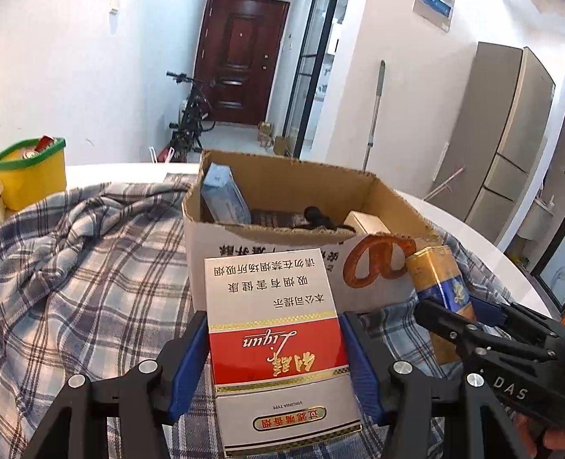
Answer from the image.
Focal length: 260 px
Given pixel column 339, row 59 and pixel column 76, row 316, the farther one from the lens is pixel column 339, row 59.
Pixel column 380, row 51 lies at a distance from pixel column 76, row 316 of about 67.9 inches.
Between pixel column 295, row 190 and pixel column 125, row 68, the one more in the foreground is pixel column 295, row 190.
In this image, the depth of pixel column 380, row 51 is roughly 47.5 inches.
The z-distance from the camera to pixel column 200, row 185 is 8.1 inches.
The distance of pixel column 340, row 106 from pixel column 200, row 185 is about 56.2 inches.
